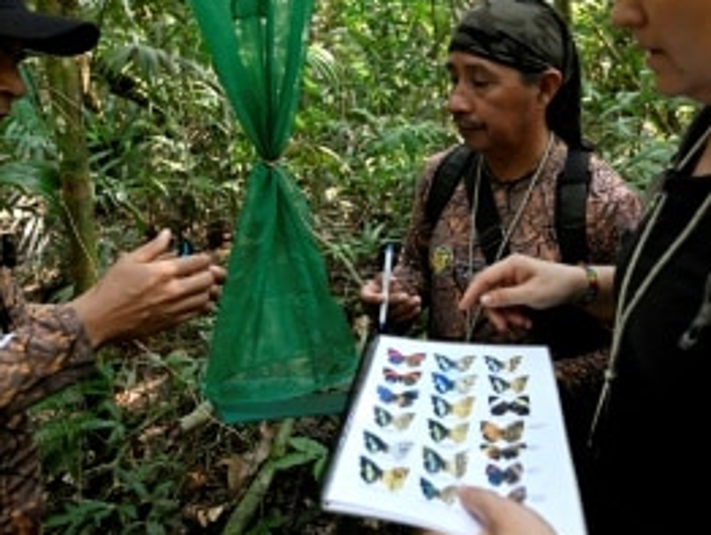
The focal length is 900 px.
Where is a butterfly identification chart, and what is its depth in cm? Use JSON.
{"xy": [454, 435], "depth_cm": 80.1}
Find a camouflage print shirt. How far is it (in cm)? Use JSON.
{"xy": [525, 234], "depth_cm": 125.5}
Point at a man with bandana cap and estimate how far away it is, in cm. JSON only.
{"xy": [519, 183], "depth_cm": 129.6}
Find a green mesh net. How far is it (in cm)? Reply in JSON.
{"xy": [264, 80], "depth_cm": 116.1}
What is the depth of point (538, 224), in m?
1.252
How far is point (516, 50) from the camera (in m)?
1.260
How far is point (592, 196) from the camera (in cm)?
123.6
